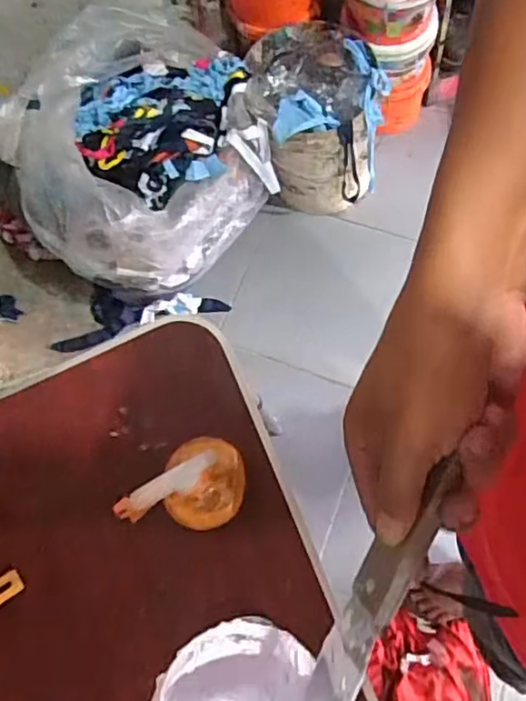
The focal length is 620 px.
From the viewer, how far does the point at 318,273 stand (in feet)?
5.010

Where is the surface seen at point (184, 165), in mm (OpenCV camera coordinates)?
(-163, -393, 1275)

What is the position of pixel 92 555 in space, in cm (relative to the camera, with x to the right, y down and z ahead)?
(-18.3, 21.7, 73.9)

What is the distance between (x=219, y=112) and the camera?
1.284 metres

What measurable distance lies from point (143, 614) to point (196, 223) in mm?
761

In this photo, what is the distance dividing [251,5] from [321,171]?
0.399 meters

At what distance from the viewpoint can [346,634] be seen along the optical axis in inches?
12.63

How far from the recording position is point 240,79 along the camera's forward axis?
1263 millimetres

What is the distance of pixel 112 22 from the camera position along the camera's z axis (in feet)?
4.312

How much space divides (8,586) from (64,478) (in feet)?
0.381

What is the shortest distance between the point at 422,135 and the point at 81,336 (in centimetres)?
100.4

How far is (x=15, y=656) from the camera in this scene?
729 mm

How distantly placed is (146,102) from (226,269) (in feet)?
1.432

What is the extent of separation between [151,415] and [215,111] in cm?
78.4

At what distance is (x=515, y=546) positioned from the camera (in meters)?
0.354

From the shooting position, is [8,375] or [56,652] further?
[8,375]

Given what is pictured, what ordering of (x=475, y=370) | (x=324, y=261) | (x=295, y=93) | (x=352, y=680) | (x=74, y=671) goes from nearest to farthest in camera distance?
(x=475, y=370) < (x=352, y=680) < (x=74, y=671) < (x=295, y=93) < (x=324, y=261)

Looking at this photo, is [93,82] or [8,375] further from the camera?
[8,375]

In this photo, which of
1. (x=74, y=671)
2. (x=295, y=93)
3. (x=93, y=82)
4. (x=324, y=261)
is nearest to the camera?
(x=74, y=671)

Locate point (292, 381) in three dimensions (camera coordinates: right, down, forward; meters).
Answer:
(0.071, 0.063, 1.443)

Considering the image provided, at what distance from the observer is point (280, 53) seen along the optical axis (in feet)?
4.354

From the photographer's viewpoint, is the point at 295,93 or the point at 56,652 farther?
the point at 295,93

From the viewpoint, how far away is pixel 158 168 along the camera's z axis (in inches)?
49.91
